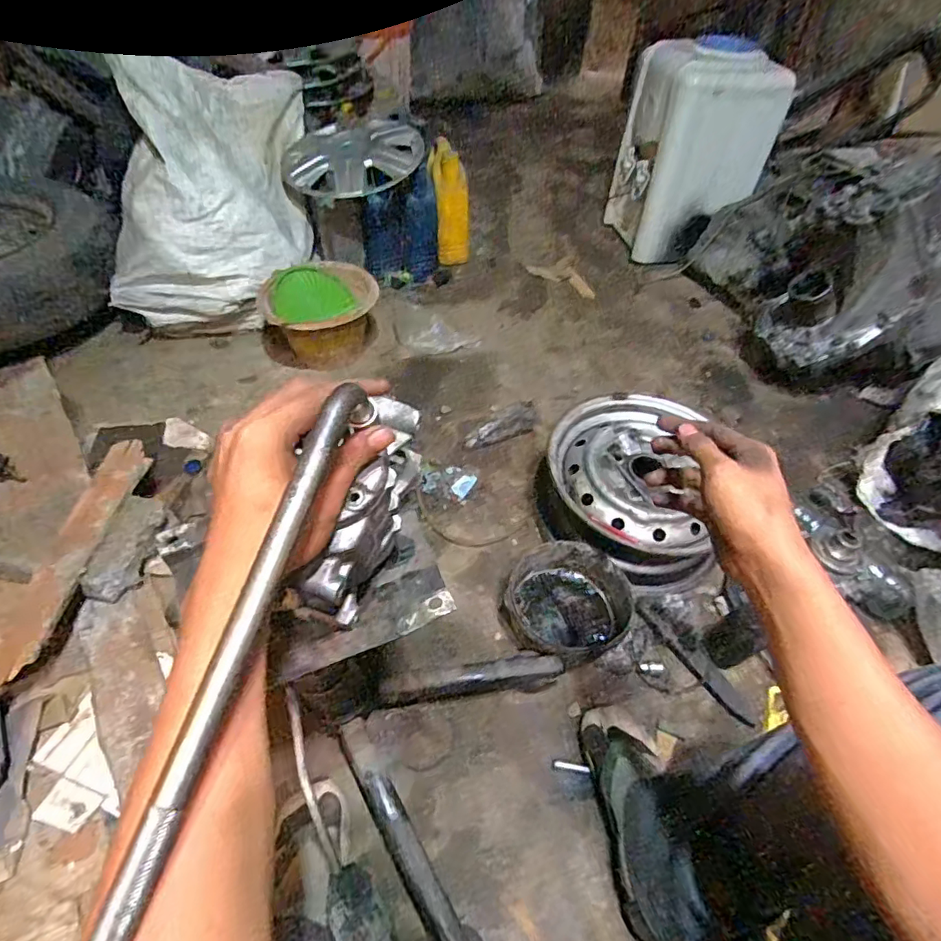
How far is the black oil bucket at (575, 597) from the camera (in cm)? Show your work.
Edge pixels: (499, 608), (635, 608)
True size ≈ 22.6 cm
Size in the image = 635 - 499 = 136 px
Focal length ≈ 530 px
Depth = focal length * true size / size in the image = 530 * 22.6 / 136 = 88.1 cm
